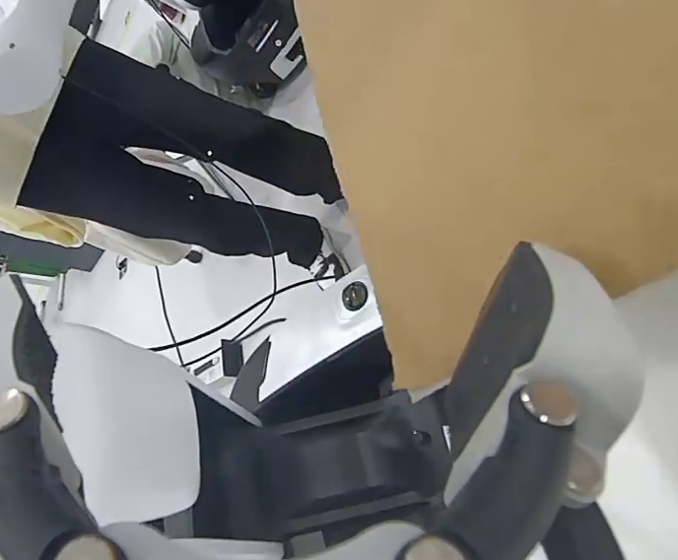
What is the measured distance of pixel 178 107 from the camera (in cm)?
87.3

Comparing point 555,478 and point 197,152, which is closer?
point 555,478

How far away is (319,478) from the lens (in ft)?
2.341

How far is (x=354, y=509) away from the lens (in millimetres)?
698

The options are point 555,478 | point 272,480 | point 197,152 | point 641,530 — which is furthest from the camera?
point 197,152

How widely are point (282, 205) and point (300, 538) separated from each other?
34.23 inches

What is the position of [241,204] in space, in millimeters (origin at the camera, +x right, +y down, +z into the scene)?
(-229, -164, 1057)

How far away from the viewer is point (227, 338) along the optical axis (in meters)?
1.448

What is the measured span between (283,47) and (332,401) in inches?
40.72

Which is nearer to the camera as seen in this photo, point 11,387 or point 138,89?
point 11,387

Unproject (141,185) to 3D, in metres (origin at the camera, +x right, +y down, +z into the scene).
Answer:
(-0.396, -0.178, 0.886)

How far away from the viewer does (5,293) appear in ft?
0.317

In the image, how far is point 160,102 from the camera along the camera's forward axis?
2.781 feet

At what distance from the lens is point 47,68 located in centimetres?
44.6

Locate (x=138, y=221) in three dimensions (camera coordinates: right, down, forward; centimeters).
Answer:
(-41.4, -11.1, 92.1)

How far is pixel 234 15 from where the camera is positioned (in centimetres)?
131.2

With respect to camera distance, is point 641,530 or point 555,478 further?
point 641,530

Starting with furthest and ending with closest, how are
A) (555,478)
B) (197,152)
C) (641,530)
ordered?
(197,152) > (641,530) > (555,478)

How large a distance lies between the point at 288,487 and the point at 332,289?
0.296 metres

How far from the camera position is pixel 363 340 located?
0.689 metres

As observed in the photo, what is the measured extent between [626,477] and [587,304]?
7.72 inches

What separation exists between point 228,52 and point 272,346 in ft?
2.936

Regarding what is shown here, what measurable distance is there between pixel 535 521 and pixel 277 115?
1518mm
